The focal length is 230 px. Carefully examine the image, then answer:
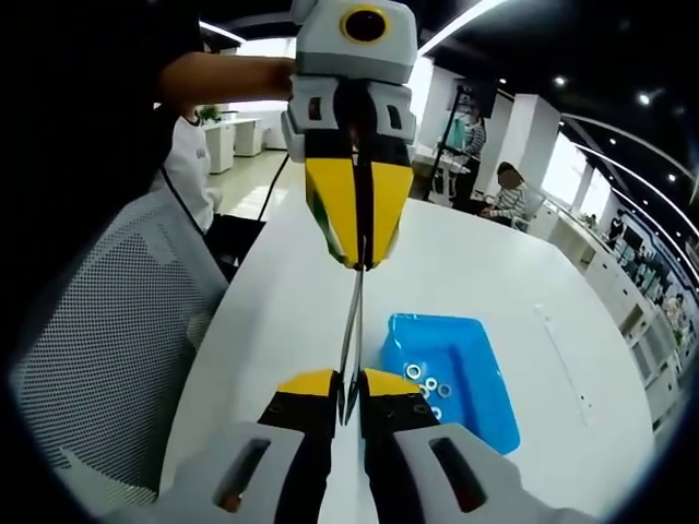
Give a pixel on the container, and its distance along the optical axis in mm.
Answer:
(470, 378), 227 mm

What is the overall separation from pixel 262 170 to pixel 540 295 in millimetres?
3398

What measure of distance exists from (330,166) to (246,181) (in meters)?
2.98

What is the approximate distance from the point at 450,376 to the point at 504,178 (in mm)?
2100

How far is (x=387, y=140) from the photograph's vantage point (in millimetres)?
104

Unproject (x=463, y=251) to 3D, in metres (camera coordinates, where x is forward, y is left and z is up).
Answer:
(0.495, -0.262, 0.035)

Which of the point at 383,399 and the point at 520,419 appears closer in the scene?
the point at 383,399

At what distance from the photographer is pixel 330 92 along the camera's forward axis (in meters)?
0.11

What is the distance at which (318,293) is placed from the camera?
0.31m

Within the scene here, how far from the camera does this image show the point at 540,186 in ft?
10.14

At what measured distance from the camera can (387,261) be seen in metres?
0.41

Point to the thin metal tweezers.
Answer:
(353, 322)

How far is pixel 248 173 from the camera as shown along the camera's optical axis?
9.296ft

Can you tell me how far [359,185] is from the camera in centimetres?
10.2

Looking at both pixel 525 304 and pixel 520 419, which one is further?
pixel 525 304

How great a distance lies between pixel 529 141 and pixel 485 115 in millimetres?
2590

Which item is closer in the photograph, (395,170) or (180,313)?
(395,170)

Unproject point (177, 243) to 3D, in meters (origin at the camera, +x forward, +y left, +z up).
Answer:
(0.217, 0.207, 0.027)

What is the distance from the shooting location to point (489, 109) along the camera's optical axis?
1.18 meters

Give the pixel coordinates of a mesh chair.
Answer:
(120, 338)
